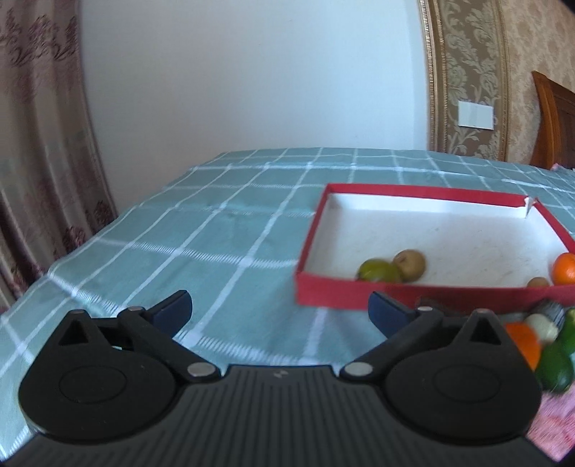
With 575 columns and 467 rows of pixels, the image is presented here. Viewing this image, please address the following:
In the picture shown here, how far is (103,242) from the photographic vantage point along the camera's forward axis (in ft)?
1.128

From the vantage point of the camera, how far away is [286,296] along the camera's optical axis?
222 mm

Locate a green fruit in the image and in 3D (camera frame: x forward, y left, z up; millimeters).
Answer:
(378, 271), at (188, -73, -33)

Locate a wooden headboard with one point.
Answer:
[553,122]

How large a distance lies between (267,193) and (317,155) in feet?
0.802

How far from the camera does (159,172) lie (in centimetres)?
91.3

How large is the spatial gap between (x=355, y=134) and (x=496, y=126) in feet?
1.884

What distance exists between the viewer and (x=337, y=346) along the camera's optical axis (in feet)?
0.562

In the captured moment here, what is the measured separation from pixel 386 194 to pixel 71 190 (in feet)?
3.265

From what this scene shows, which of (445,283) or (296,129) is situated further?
(296,129)

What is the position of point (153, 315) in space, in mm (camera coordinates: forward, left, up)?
(96, 51, -35)

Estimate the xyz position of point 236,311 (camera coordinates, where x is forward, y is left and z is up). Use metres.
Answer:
(0.211, 0.036, -0.069)

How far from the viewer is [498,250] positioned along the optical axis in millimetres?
228

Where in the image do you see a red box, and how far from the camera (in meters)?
(363, 291), 0.181 meters

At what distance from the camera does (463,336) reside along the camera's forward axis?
2.65 inches

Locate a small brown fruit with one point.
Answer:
(538,282)

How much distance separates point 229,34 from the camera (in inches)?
27.31

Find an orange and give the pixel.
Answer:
(565,269)

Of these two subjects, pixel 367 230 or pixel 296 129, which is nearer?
pixel 367 230

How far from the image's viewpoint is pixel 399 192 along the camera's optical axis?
0.323 metres

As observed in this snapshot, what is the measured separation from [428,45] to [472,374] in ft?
3.005

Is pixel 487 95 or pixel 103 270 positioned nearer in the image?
pixel 103 270

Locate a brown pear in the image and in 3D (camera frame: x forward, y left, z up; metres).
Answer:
(410,265), at (0.203, -0.108, -0.031)
